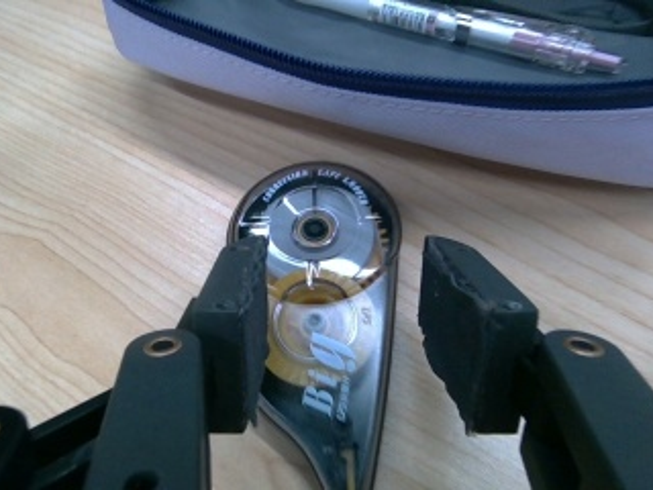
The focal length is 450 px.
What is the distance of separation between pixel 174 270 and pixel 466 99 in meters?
0.096

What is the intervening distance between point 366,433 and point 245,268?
40mm

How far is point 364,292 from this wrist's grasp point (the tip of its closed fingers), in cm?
1.3

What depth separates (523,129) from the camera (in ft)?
0.359

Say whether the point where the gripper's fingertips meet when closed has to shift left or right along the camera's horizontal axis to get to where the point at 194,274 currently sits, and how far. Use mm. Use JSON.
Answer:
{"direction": "left", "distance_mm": 45}

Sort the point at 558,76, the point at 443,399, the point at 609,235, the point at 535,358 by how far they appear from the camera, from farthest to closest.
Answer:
1. the point at 558,76
2. the point at 609,235
3. the point at 443,399
4. the point at 535,358

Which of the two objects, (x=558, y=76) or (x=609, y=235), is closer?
(x=609, y=235)

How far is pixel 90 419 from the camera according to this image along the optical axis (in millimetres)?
62

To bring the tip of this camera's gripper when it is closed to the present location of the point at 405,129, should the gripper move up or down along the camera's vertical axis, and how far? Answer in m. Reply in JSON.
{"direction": "up", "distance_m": 0.039}

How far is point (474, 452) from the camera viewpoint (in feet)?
0.346

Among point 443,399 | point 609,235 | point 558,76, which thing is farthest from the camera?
point 558,76

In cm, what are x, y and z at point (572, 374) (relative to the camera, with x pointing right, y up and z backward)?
(3.3, -1.7, -6.1)

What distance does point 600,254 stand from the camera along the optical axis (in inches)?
5.18

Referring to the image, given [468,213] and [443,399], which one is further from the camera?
[468,213]

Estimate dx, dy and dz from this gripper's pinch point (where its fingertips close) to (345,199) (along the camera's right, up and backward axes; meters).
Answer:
(0.001, 0.019, -0.011)

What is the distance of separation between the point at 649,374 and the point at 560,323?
2.3 cm

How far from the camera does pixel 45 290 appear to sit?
5.31 inches

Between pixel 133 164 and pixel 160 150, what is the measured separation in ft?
0.036

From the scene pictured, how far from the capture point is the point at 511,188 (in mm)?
146

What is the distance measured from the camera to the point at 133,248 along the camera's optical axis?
14.2 centimetres

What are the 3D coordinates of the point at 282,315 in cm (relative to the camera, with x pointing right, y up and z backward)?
(-1.0, -1.6, -9.9)

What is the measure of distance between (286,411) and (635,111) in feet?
0.329

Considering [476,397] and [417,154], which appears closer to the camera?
[476,397]

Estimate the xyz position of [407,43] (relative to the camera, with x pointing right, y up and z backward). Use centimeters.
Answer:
(3.1, 7.8, -17.3)

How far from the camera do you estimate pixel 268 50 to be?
0.123 m

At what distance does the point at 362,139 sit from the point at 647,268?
0.315ft

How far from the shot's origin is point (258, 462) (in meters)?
0.105
